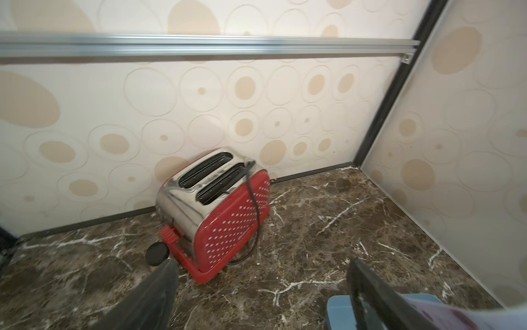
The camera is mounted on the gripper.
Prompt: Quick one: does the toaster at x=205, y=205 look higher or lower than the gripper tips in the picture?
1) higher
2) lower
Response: 1)

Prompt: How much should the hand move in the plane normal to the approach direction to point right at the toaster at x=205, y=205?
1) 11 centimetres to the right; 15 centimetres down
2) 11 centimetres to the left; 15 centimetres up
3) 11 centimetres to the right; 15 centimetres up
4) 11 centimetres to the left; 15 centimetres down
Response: 4)

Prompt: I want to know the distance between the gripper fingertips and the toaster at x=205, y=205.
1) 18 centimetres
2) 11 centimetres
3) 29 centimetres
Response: 3)

